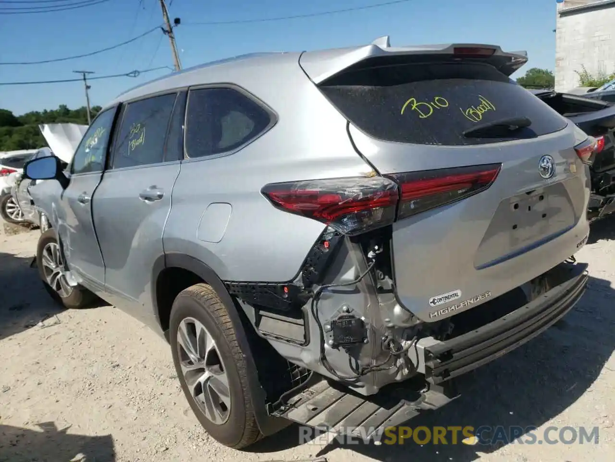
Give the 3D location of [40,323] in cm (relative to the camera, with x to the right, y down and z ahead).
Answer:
(-262, 91, 495)

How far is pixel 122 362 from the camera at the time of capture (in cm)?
396

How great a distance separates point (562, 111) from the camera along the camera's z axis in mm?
5852

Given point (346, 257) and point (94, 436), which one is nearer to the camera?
point (346, 257)

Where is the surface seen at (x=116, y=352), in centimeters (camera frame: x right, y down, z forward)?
(-157, 100, 414)

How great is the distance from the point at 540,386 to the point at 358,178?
2.01 meters

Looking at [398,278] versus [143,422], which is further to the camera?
[143,422]

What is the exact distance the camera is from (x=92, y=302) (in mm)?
5184

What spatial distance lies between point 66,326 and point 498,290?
13.4ft

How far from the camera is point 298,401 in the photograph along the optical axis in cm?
238

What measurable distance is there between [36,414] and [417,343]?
2.69m

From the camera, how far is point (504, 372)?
10.6 ft

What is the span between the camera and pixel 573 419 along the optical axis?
2.75m

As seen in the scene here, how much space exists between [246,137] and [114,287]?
1885 mm

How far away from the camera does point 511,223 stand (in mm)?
2299

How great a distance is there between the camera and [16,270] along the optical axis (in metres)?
7.08

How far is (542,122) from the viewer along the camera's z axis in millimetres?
2650

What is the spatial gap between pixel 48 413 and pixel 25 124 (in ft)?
197

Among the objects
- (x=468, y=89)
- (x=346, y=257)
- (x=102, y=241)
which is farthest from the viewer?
(x=102, y=241)

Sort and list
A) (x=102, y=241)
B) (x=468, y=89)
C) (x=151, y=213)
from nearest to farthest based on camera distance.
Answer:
(x=468, y=89)
(x=151, y=213)
(x=102, y=241)

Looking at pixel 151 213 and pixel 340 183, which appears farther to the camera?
pixel 151 213

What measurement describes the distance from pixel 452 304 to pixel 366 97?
959 mm

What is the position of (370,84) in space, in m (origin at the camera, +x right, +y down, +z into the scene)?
(0.28, -0.65, 2.24)
